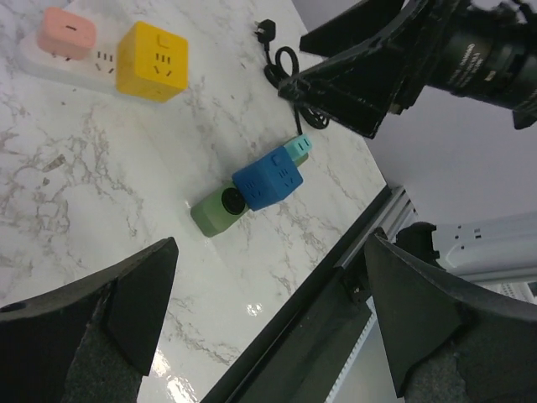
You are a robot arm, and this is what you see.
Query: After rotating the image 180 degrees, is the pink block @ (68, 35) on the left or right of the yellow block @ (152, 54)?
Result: Right
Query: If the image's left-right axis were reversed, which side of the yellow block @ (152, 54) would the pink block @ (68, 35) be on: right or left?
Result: Right
